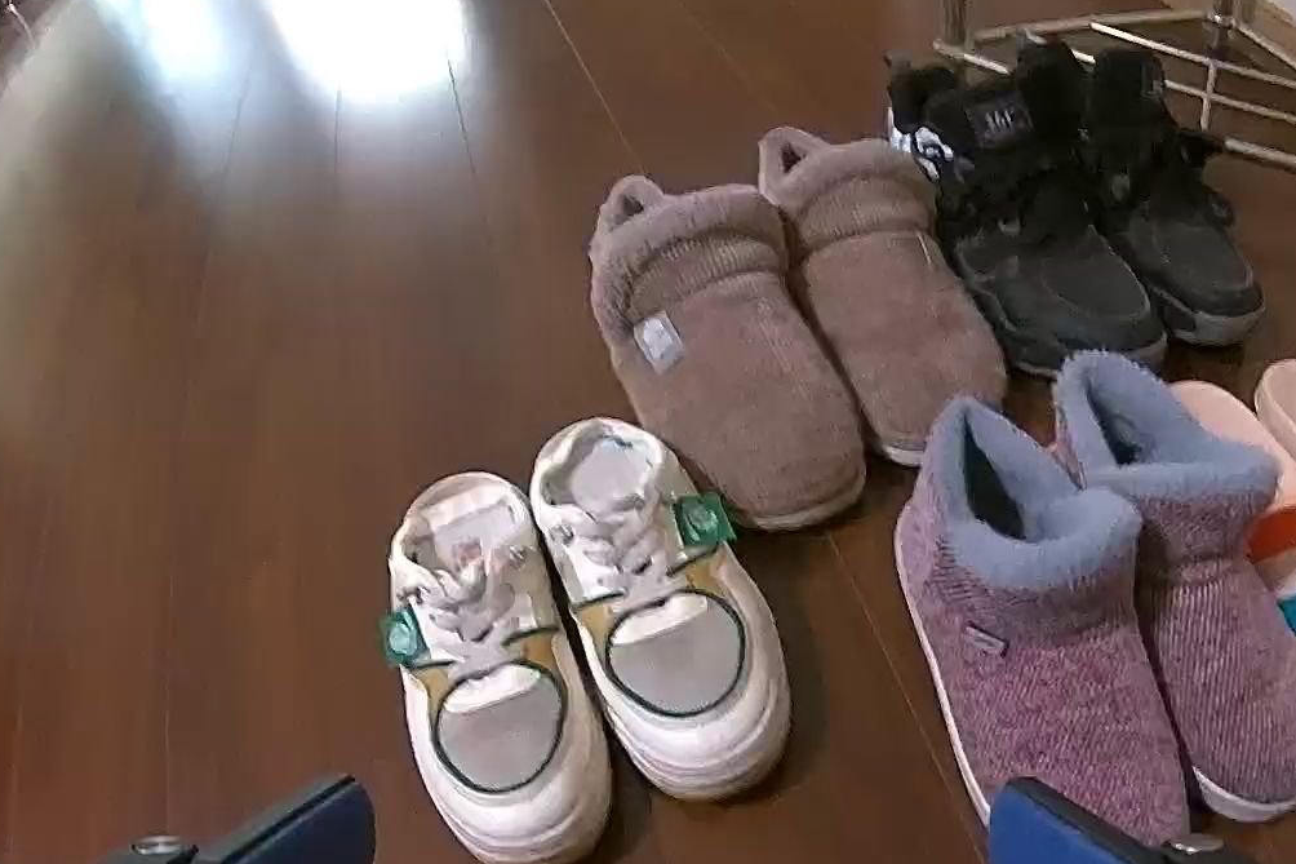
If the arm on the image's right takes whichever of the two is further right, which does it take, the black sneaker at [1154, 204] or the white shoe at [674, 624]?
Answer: The black sneaker.
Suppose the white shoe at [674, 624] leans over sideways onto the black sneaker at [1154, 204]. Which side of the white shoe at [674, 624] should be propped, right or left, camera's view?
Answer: Right.
